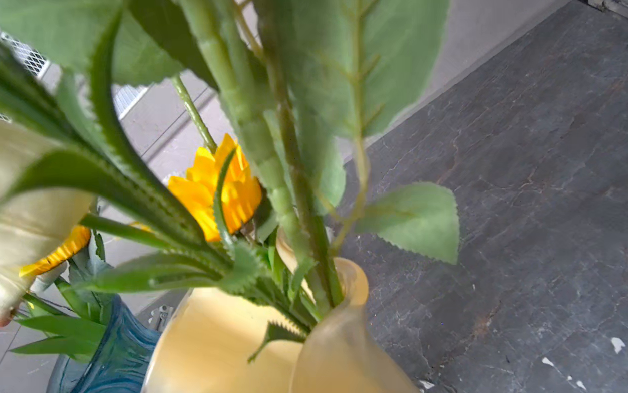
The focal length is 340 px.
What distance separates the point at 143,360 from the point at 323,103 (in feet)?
1.043

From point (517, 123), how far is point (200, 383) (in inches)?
16.40

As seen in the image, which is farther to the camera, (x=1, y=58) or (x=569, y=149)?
(x=569, y=149)

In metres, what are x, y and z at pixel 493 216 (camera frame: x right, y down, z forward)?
(0.194, 0.022, 0.352)

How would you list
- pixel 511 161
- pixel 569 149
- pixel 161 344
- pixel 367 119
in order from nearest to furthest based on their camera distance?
pixel 367 119 → pixel 161 344 → pixel 569 149 → pixel 511 161

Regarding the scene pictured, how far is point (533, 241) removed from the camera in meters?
0.310

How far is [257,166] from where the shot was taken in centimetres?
8.6

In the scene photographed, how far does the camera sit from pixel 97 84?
72 millimetres

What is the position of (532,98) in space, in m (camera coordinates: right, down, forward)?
(0.266, -0.109, 0.406)

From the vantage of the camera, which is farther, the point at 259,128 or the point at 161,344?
the point at 161,344

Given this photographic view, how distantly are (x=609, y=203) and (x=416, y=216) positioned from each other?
27.4 cm

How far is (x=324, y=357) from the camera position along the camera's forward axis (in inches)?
4.86

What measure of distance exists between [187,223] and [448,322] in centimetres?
30.7

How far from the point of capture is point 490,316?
297 mm

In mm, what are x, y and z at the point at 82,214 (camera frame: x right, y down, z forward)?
(-71, 6, 107)

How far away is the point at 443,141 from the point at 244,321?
37.4 cm

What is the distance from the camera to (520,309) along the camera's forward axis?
284mm

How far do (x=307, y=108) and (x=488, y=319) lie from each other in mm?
293

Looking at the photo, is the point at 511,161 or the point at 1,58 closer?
the point at 1,58

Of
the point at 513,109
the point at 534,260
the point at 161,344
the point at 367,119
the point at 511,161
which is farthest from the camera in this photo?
the point at 513,109

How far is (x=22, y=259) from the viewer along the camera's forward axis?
9.7cm

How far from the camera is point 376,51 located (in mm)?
84

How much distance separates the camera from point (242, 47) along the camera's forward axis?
7.3cm
